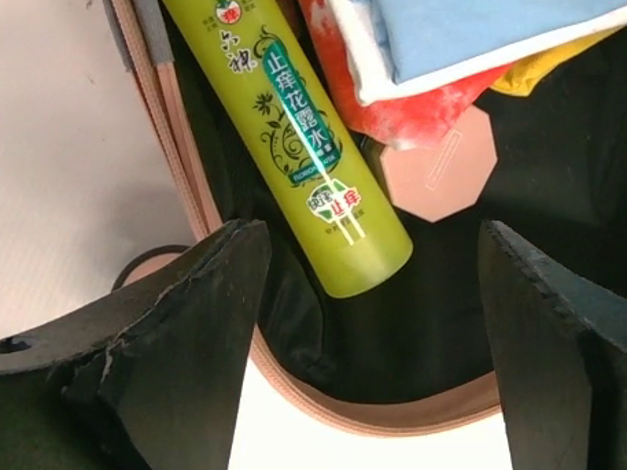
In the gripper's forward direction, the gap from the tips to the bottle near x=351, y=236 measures 6.7 cm.
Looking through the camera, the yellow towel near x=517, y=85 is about 31.1 cm away.
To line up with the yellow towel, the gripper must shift right.
